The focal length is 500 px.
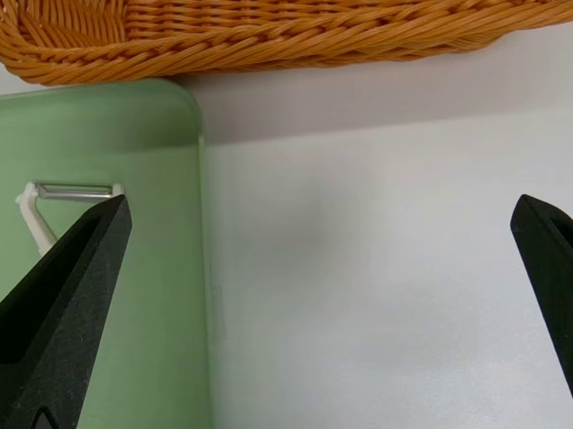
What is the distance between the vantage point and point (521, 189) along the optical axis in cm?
28.3

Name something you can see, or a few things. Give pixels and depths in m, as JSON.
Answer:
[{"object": "orange basket", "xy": [303, 23], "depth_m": 0.216}]

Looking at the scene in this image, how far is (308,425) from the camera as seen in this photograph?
26.8 centimetres

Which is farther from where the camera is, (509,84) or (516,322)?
(509,84)

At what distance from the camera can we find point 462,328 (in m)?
0.270

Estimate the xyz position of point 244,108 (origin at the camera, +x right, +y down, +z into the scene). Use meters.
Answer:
(-0.026, -0.065, 0.309)

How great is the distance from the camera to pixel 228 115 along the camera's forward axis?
30.9cm

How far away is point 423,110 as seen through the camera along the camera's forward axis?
0.298m

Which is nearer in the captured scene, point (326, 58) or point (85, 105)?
point (326, 58)

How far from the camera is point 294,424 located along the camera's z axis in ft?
0.880

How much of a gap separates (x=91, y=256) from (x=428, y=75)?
25.8 cm

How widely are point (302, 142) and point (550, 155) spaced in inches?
5.53

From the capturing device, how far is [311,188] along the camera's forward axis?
295 mm

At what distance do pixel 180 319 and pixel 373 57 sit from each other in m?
0.189

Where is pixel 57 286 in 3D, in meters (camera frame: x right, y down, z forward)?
(-0.041, 0.013, 0.088)

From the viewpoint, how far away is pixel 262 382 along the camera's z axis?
27.4 cm

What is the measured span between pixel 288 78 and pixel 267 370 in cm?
17.5
